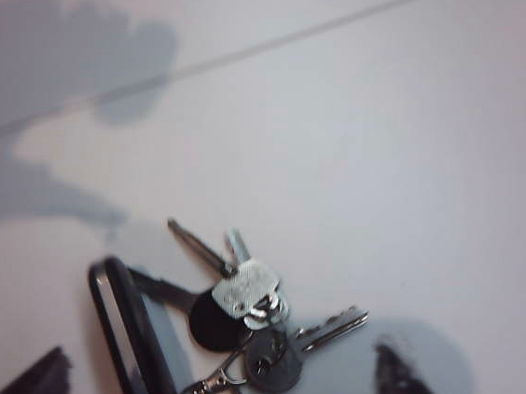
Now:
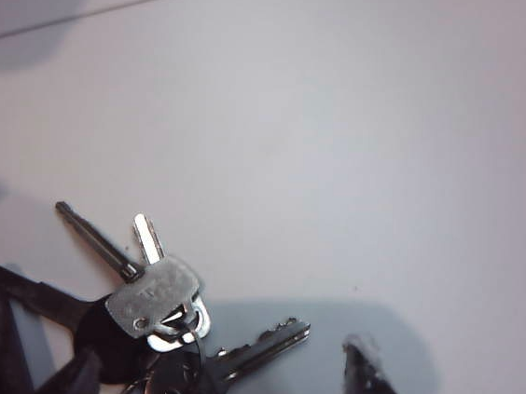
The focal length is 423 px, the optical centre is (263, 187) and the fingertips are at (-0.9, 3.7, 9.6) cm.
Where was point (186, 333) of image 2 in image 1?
[272, 316]
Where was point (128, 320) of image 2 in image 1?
[229, 306]
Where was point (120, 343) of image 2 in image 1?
[224, 322]
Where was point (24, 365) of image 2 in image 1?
[156, 341]
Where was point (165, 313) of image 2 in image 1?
[255, 301]
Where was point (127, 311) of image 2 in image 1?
[227, 299]
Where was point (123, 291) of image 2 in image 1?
[223, 284]
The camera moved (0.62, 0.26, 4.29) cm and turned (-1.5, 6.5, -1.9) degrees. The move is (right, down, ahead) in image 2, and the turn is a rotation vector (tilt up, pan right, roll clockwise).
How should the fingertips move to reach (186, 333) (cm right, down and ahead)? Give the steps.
Match in image 1: (272, 316)
Lens distortion: small
With the camera's turn undone = (272, 316) rotated by (1.5, -6.5, 1.9) degrees = (220, 304)
Parallax in x = 220 - 186 = 34 px
Pixels from centre = 220 - 263 = -43 px
Depth = (focal length × move right - pixels from centre × move ahead) / parallax = (423 × 0.62 - (-43) × 4.29) / 34 = (262.26 - (-184.47)) / 34 = 446.73 / 34 = 13.1 cm
Right of the camera = (x - centre x) × depth / focal length = (186 - 263) × 13.1 / 423 = -2.4 cm
Down from the camera = (y - centre y) × depth / focal length = (333 - 187) × 13.1 / 423 = 4.5 cm
Offset = (right, down, depth) - fingertips = (-2.4, 4.5, 13.1) - (-0.9, 3.7, 9.6) = (-1.5, 0.8, 3.5) cm
Would closing now pinch that exact spot? no
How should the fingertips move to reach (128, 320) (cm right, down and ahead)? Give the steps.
Match in image 1: (229, 306)
Lens distortion: small
With the camera's turn undone = (229, 306) rotated by (1.5, -6.5, 1.9) degrees = (177, 294)
Parallax in x = 177 - 128 = 49 px
Pixels from centre = 177 - 263 = -86 px
Depth = (focal length × move right - pixels from centre × move ahead) / parallax = (423 × 0.62 - (-86) × 4.29) / 49 = (262.26 - (-368.94)) / 49 = 631.2 / 49 = 12.9 cm
Right of the camera = (x - centre x) × depth / focal length = (128 - 263) × 12.9 / 423 = -4.1 cm
Down from the camera = (y - centre y) × depth / focal length = (320 - 187) × 12.9 / 423 = 4.1 cm
Offset = (right, down, depth) - fingertips = (-4.1, 4.1, 12.9) - (-0.9, 3.7, 9.6) = (-3.2, 0.4, 3.3) cm
Would closing now pinch that exact spot? no
